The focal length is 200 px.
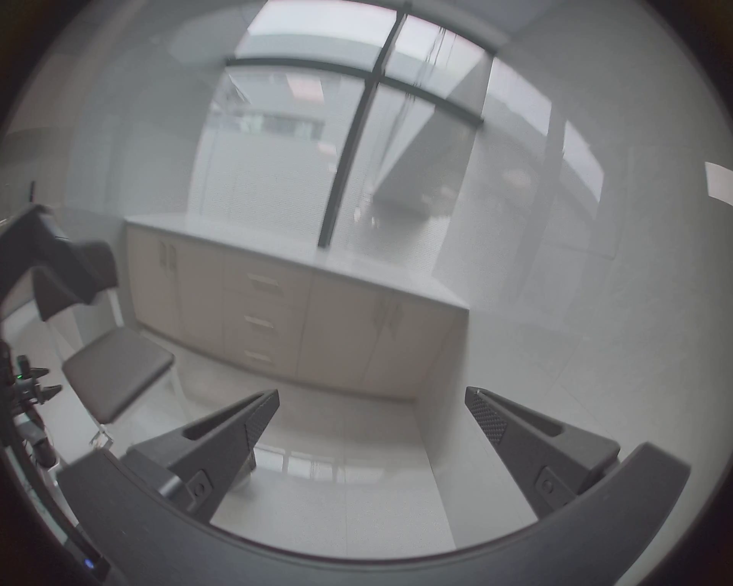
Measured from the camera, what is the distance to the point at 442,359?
1066 mm

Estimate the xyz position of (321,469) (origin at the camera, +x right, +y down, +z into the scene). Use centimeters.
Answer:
(-21.0, 80.5, 70.6)

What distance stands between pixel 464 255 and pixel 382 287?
0.578 metres

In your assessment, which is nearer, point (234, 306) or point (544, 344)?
point (544, 344)

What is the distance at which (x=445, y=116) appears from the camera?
3.422 ft

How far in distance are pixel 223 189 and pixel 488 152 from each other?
182.3 cm

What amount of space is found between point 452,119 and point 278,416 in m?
2.179

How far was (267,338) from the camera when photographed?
960 millimetres

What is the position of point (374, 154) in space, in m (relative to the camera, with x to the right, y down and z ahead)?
(0.048, -0.882, 1.106)

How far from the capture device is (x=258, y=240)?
3.119 ft

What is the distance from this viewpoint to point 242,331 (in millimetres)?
939

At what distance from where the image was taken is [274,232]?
4.217 ft

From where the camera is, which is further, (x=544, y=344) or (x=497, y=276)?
(x=497, y=276)

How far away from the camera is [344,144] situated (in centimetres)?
104.6

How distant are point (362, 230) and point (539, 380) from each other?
120.1cm

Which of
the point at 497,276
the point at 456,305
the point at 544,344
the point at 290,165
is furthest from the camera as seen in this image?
the point at 290,165

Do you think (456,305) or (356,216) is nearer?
(456,305)

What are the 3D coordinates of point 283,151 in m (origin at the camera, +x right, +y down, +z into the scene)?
(-0.562, -0.951, 1.091)

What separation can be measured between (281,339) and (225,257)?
1.621 ft

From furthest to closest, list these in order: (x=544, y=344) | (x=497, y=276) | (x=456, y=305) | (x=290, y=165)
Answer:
(x=290, y=165)
(x=456, y=305)
(x=497, y=276)
(x=544, y=344)

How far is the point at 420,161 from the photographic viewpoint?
114.4 cm

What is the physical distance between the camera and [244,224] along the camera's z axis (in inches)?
49.05

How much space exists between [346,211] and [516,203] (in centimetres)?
96.3
